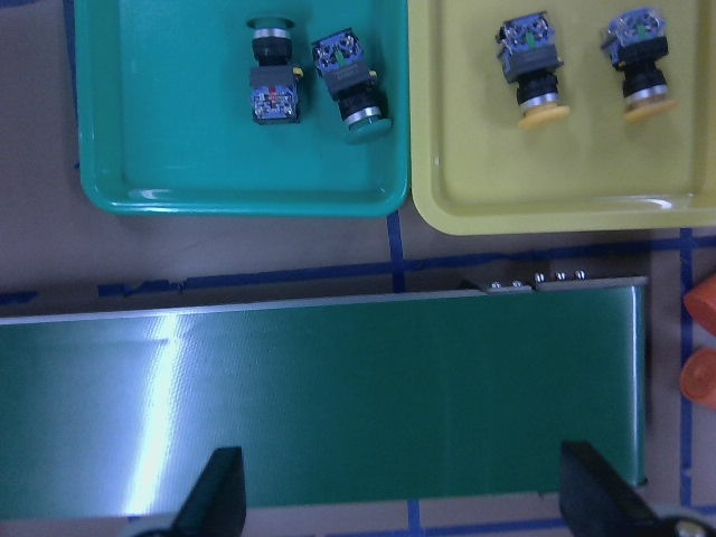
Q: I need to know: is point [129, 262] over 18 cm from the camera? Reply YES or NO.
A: YES.
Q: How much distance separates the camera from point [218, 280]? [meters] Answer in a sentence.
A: The distance between the lens and point [218, 280] is 0.430 m.
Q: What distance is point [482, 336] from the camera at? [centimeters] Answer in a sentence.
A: The estimated depth of point [482, 336] from the camera is 36.4 cm.
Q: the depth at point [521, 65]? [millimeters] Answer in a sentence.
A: The range from the camera to point [521, 65] is 379 mm.
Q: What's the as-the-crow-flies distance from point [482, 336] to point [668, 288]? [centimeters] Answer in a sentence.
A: The vector from point [482, 336] to point [668, 288] has a length of 18.4 cm.
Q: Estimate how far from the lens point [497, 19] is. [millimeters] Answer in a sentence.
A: Point [497, 19] appears at a camera distance of 404 mm.
